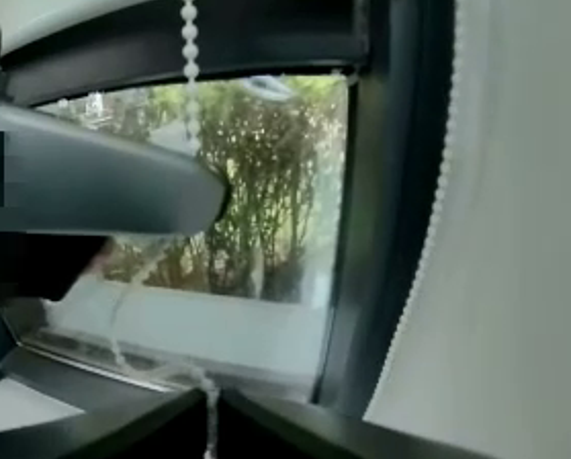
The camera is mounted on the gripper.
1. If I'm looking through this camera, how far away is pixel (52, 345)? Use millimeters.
roughly 527mm
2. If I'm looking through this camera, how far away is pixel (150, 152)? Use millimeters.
roughly 75mm
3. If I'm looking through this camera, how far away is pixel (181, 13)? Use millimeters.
roughly 190mm
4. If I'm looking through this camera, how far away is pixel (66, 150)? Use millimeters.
roughly 61mm
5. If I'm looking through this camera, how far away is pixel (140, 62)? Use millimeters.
roughly 209mm
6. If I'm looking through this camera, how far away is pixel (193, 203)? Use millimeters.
roughly 85mm
